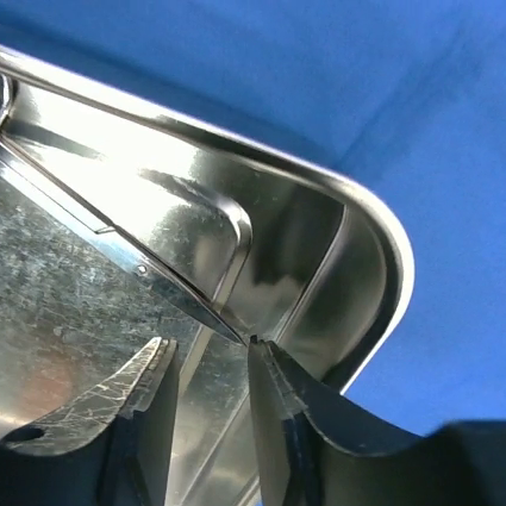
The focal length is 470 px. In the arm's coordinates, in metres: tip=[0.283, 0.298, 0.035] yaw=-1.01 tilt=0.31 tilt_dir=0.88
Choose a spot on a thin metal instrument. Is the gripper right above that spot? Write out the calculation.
Thin metal instrument: pixel (108, 238)
Spot straight below the gripper: (211, 298)
Error right in the picture: about -0.035 m
Error up in the picture: about 0.023 m
Picture right, in the arm's axes = (cos(yaw), sin(yaw)) = (cos(-1.01), sin(-1.01)) = (0.532, -0.847)
Picture up, in the arm's axes = (-sin(yaw), cos(yaw)) = (0.847, 0.532)
Move = error right * picture right + error up * picture up = -0.035 * (0.532, -0.847) + 0.023 * (0.847, 0.532) = (0.001, 0.042) m
Target = tip + move = (0.283, 0.298) + (0.001, 0.042) = (0.284, 0.340) m
Distance to move = sqrt(0.001^2 + 0.042^2) = 0.042 m
Lined up (within 0.02 m)? 0.042 >= 0.02, so no
